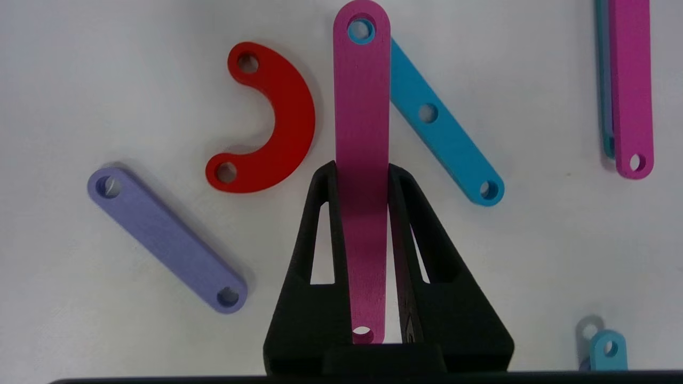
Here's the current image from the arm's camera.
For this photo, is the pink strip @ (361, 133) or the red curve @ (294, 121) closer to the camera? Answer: The pink strip
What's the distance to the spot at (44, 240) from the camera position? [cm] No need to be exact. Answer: About 15 cm
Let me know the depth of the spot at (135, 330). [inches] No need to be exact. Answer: About 6 in
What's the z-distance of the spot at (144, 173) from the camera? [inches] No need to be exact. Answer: About 6 in
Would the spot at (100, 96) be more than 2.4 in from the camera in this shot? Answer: Yes
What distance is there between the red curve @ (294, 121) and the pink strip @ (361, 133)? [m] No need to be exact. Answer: About 0.05 m
